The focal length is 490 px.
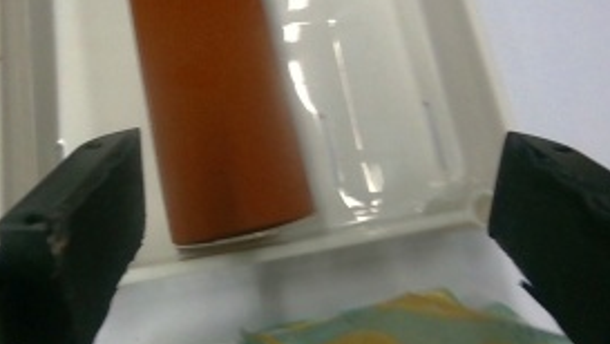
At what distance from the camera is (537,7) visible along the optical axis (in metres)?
0.281

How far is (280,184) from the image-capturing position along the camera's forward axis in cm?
16.2

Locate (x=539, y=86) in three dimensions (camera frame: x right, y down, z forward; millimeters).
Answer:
(127, -47, 271)

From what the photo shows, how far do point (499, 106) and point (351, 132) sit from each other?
0.065 metres

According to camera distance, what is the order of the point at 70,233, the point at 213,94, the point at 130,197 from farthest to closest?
the point at 213,94, the point at 130,197, the point at 70,233

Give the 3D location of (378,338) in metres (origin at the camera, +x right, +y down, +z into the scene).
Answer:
(0.022, 0.051, 0.156)

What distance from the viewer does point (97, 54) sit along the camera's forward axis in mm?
210

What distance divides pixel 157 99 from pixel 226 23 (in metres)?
0.037

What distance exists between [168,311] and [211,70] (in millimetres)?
102

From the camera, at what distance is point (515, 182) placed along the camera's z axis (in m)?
0.091

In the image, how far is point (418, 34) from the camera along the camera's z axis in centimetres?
25.0

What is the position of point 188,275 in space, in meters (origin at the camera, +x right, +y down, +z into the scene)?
(-0.049, 0.043, 0.205)

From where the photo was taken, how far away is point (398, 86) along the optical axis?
0.801 feet

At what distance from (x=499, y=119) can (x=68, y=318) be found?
19.1 centimetres

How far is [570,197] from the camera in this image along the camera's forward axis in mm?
78

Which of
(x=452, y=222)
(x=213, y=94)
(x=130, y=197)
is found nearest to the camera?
(x=130, y=197)

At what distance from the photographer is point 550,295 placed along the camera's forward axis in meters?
0.085

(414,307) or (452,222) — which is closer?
(414,307)

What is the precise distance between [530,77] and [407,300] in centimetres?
16.1

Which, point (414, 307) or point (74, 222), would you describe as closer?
point (74, 222)

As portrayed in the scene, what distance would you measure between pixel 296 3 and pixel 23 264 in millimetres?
204

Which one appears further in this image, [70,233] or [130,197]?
[130,197]

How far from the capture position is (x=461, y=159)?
0.785 ft
